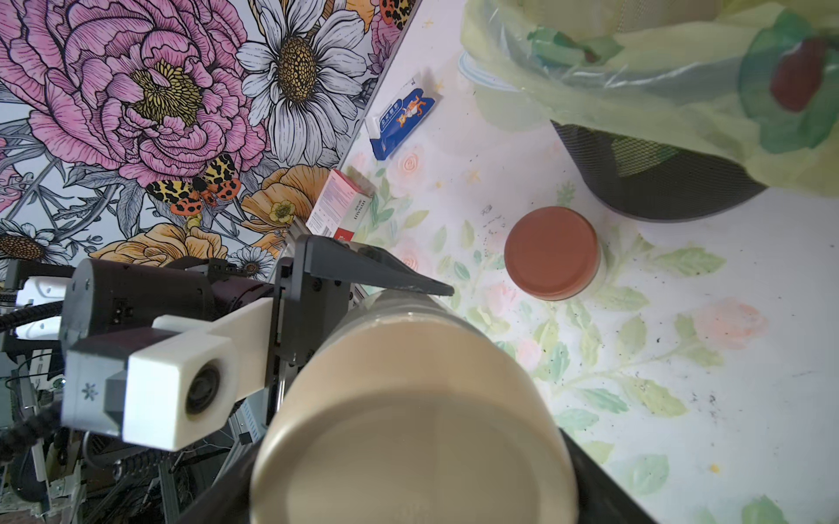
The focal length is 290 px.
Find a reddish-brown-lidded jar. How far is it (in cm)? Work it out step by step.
Location: (551, 252)
Opposite edges: (522, 218), (583, 289)
Size in the image = √((583 − 522)² + (289 − 218)²) = 94 px
Actual size ≈ 8.3 cm
Depth = focal length × actual size ÷ size in the image = 290 × 8.3 ÷ 94 = 25.6 cm
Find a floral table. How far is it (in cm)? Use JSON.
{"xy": [726, 362], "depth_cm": 27.9}
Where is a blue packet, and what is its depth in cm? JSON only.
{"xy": [400, 118], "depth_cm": 51.5}
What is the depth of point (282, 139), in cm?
60.3
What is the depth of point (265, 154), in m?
0.60
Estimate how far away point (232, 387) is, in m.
0.13
